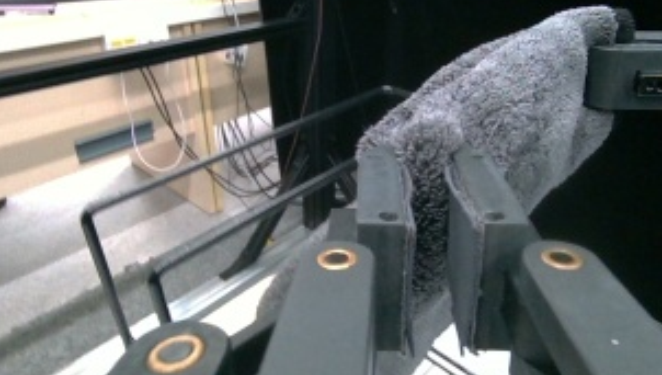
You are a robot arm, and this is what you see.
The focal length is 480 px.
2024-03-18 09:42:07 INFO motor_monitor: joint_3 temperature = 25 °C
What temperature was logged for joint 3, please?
25 °C

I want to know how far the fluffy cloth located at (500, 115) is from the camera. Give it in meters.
0.12 m

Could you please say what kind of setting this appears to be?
It appears to be an indoor workspace or lab with a grey floor, wooden furniture and loose cables.

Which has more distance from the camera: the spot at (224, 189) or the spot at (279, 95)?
the spot at (224, 189)

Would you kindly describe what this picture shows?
A dark two-fingered gripper is positioned at a fuzzy grey cloth, with another dark device at the cloth's far end, a black wire rack to the left, and wooden furniture and cables in the background.

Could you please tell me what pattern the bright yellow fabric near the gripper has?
The fabric near the gripper is actually grey rather than bright yellow, and it looks plain.

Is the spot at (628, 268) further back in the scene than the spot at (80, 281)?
no

